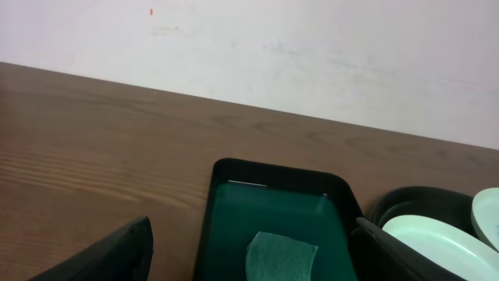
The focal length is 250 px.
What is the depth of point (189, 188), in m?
0.34
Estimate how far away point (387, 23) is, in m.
0.52
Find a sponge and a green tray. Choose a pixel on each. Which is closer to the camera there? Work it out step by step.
Sponge: at (282, 256), depth ≈ 24.3 cm
Green tray: at (272, 207), depth ≈ 33.6 cm
Compare the depths: 24.3 < 33.6
Answer: sponge
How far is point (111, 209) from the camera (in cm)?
28.8
